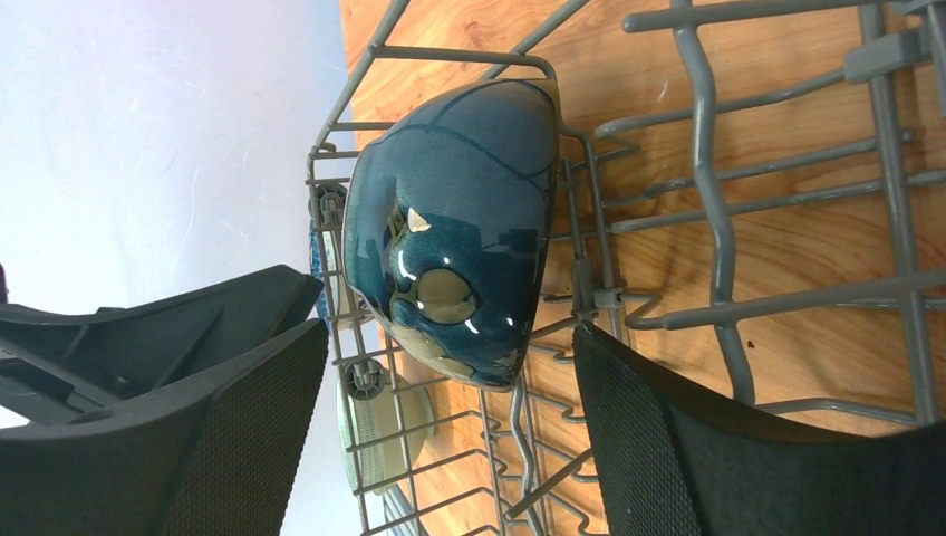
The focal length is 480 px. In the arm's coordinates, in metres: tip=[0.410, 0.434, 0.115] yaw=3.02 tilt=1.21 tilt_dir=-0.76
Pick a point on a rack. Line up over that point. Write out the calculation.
Rack: pixel (888, 53)
Going straight down, the gripper lands at: (449, 328)
Offset right in the picture ≈ 0.062 m
Offset up in the picture ≈ 0.076 m
Picture right, in the arm's axes = (cos(yaw), sin(yaw)) = (cos(3.02), sin(3.02)) = (-0.993, 0.121)
Picture up, in the arm's axes = (-sin(yaw), cos(yaw)) = (-0.121, -0.993)
Move = offset right × picture right + offset up × picture up = 0.062 × (-0.993, 0.121) + 0.076 × (-0.121, -0.993) = (-0.071, -0.068) m
New position = tip + move = (0.410, 0.434) + (-0.071, -0.068) = (0.339, 0.366) m
Distance to move = √((-0.071)² + (-0.068)²) = 0.098 m
Lined up before moving (within 0.02 m)? 0.098 ≥ 0.02, so no
